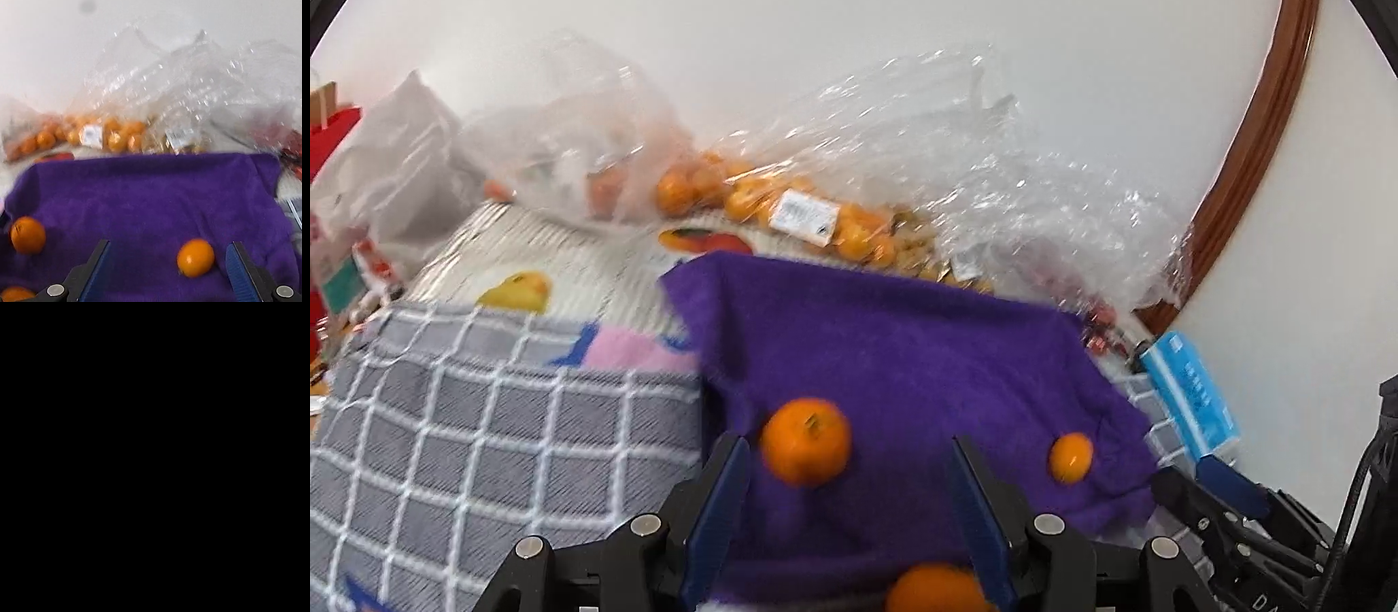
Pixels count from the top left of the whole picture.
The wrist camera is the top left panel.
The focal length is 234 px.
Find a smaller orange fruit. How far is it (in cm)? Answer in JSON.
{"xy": [195, 257], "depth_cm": 20.2}
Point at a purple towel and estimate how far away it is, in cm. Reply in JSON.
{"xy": [143, 200], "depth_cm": 29.8}
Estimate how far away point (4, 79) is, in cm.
42.3
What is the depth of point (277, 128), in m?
0.31
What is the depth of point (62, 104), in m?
0.46
